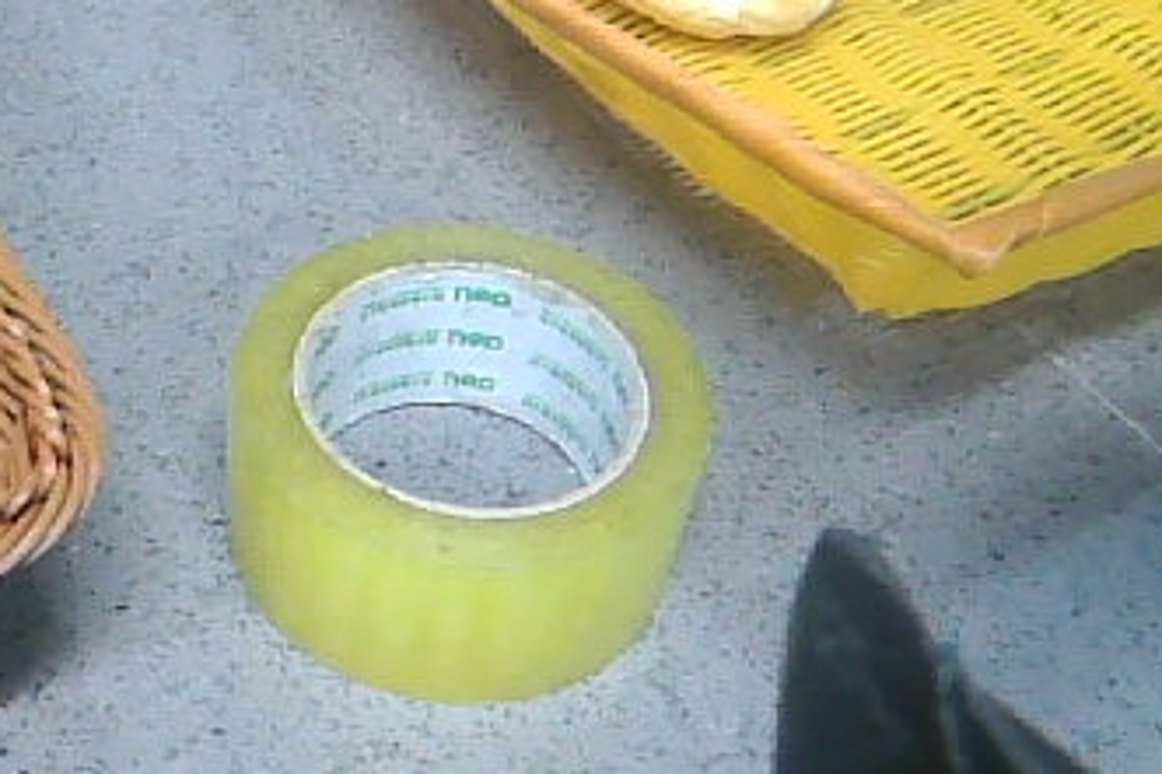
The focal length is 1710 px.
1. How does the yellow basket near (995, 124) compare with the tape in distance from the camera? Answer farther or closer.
farther
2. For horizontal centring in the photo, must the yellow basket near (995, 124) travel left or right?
left
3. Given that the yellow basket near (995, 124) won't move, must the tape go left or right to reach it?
right
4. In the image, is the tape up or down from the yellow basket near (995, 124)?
down
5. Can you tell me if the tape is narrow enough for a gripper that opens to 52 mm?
no
